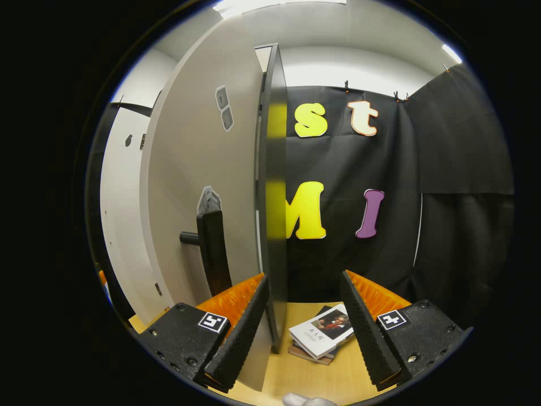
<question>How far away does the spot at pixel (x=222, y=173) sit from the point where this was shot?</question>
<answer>roughly 22cm</answer>
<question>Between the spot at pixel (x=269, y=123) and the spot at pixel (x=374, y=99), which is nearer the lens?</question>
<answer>the spot at pixel (x=269, y=123)</answer>
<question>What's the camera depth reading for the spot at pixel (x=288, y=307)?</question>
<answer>roughly 64cm</answer>
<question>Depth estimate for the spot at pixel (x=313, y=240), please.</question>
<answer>roughly 88cm</answer>
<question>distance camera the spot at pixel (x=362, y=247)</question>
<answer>roughly 86cm</answer>
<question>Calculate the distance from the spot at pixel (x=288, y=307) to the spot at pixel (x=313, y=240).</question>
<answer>roughly 43cm</answer>
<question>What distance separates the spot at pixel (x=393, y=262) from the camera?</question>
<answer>roughly 82cm</answer>
